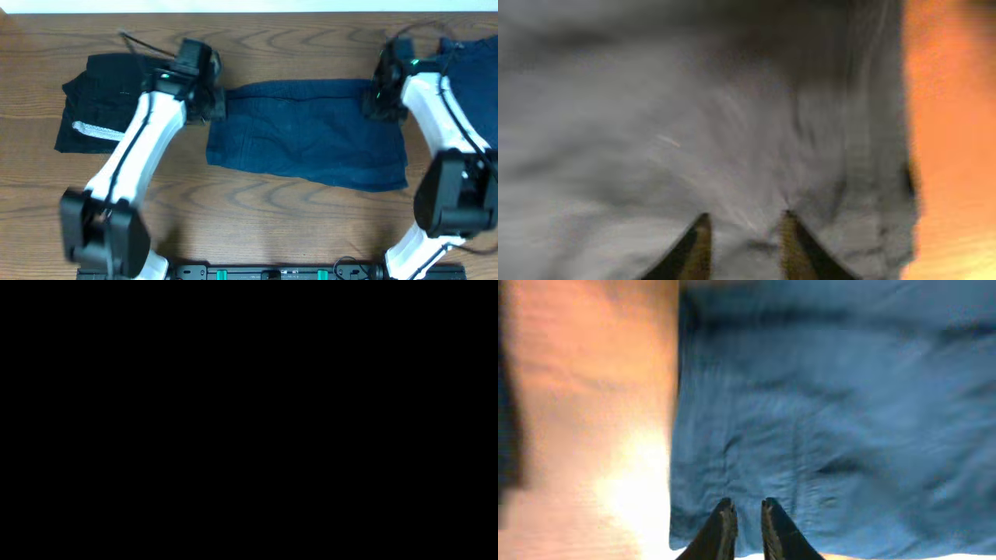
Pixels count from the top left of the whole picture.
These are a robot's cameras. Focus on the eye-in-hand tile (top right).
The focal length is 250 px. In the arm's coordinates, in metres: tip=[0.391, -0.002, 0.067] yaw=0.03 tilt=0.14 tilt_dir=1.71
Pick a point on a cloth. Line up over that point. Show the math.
Cloth: at (692, 116)
Going straight down, the gripper lands at: (747, 157)
Gap right in the image: about -0.035 m
Gap up in the image: about 0.028 m
Image right, in the arm's axes = (cos(yaw), sin(yaw)) = (cos(0.03), sin(0.03)) = (1.000, 0.030)
Image up, in the arm's axes = (-sin(yaw), cos(yaw)) = (-0.030, 1.000)
Move = gap right * image right + gap up * image up = -0.035 * (1.000, 0.030) + 0.028 * (-0.030, 1.000) = (-0.036, 0.027) m
New position = tip + move = (0.391, -0.002) + (-0.036, 0.027) = (0.355, 0.025) m
Length of the move = sqrt((-0.036)^2 + 0.027^2) = 0.045 m
Lined up before moving (within 0.02 m)? 0.045 >= 0.02, so no
